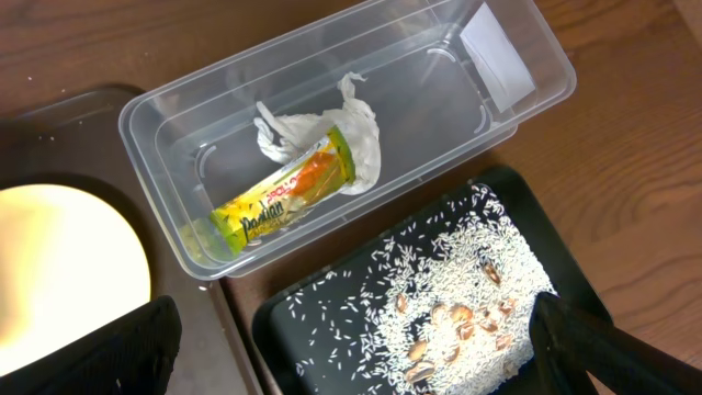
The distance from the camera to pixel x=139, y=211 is 32 centimetres.
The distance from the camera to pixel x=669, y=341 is 35 centimetres.
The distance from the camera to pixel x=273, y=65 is 28 centimetres.
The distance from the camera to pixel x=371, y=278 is 33 centimetres.
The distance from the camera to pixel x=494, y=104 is 37 centimetres.
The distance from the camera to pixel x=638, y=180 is 38 centimetres.
